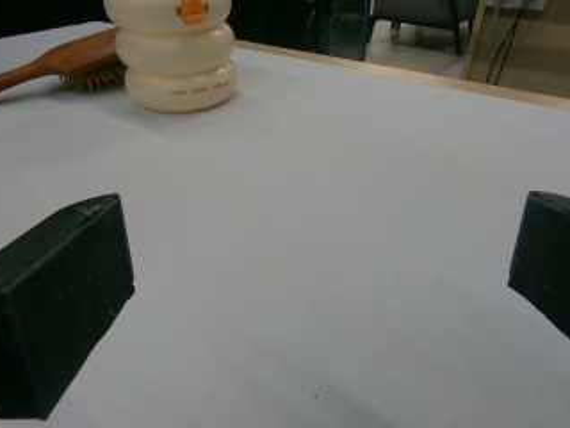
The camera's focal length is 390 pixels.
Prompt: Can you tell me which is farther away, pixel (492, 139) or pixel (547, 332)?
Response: pixel (492, 139)

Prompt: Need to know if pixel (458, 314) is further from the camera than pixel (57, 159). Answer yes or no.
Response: no

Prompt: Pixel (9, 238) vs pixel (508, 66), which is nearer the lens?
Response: pixel (9, 238)

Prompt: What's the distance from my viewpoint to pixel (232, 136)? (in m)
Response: 0.307m

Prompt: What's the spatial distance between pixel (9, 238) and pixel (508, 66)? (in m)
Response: 1.546m

